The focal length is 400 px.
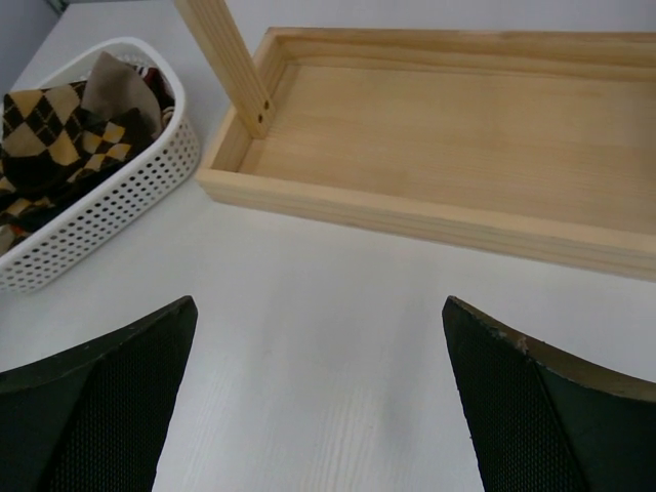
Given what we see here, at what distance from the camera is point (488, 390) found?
11.0 centimetres

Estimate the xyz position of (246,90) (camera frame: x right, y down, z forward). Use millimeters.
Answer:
(-91, -176, 444)

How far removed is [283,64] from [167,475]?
49.4cm

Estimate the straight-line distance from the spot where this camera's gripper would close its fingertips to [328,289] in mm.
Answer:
255

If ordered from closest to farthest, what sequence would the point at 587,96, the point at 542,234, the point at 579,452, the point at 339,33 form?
the point at 579,452 → the point at 542,234 → the point at 587,96 → the point at 339,33

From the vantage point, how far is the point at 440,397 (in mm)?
339

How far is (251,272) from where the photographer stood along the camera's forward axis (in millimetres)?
431

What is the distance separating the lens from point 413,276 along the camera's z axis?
0.388m

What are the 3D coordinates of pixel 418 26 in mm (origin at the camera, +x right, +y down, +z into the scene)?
(120, -297, 529)

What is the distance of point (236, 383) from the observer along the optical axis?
0.385 meters

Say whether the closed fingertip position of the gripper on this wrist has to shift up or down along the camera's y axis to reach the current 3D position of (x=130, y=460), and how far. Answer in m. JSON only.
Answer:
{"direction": "down", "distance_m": 0.033}

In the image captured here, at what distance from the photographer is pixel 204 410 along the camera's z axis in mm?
381

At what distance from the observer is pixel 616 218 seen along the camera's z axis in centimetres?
36.3

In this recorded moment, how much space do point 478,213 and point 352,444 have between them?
0.225 m

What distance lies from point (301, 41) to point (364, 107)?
120 millimetres

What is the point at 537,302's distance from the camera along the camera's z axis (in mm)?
353

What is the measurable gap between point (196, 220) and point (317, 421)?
26.8 centimetres

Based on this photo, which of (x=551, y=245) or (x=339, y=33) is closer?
(x=551, y=245)

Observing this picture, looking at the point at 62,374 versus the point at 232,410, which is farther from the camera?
the point at 232,410

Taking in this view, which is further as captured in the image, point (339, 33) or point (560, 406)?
point (339, 33)

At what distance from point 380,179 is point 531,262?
6.77 inches

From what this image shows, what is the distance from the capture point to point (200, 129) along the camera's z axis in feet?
1.772

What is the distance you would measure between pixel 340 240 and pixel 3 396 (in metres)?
0.366

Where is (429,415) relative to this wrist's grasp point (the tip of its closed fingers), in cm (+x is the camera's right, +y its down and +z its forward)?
(8.9, 11.9, 18.6)

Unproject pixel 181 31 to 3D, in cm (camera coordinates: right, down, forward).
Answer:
(-23.8, -35.5, 64.7)

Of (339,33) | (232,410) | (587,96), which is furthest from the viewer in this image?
(339,33)

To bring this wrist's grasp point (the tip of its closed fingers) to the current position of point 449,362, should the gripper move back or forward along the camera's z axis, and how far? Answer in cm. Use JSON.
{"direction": "forward", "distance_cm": 20.0}
